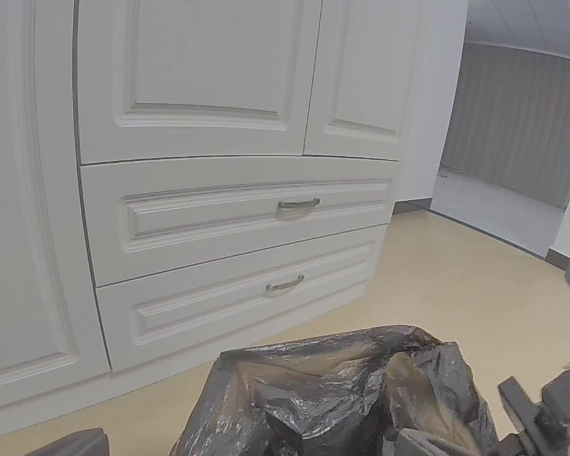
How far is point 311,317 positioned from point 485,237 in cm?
179.2

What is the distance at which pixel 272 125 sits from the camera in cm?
54.8

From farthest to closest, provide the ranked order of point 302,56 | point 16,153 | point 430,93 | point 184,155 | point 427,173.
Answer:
1. point 427,173
2. point 430,93
3. point 302,56
4. point 184,155
5. point 16,153

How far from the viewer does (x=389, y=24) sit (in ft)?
2.17

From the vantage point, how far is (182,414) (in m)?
0.51

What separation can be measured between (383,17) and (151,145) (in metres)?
0.58

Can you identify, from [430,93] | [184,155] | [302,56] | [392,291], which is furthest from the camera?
[430,93]

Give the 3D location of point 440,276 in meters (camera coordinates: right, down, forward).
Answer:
(0.672, 0.190, 1.297)

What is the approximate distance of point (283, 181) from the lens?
604 mm

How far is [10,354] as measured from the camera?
0.34m

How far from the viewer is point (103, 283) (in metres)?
0.42

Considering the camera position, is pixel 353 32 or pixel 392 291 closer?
pixel 353 32

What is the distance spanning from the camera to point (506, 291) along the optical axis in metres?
1.26

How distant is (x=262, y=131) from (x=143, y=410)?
555 mm

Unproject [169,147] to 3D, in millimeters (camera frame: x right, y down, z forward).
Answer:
(-161, -119, 436)

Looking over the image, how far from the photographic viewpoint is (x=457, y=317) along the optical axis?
3.268ft

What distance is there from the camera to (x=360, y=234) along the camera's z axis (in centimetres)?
85.5

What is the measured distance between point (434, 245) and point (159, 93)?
164.8cm

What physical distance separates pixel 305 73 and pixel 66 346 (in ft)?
2.02

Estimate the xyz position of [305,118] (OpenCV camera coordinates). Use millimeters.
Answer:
(39, -205, 592)

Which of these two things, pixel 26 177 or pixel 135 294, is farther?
pixel 135 294

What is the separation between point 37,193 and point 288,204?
42.1 centimetres
